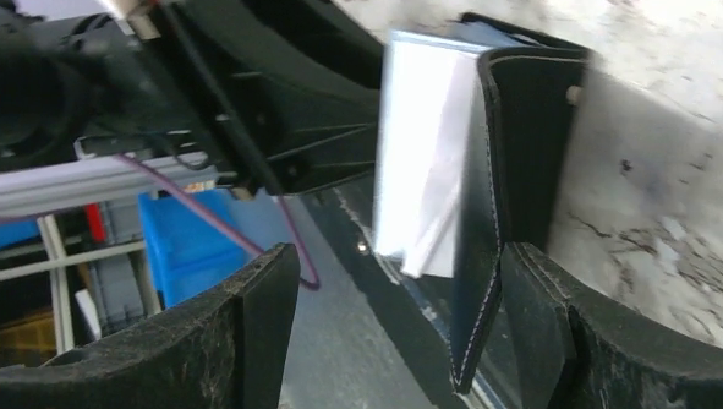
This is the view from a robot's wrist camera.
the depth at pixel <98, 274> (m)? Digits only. 2.538
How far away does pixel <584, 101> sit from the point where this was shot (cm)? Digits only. 17.9
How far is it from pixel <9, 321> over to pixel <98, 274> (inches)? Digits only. 16.7
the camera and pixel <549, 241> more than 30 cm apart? No
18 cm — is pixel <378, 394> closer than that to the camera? No
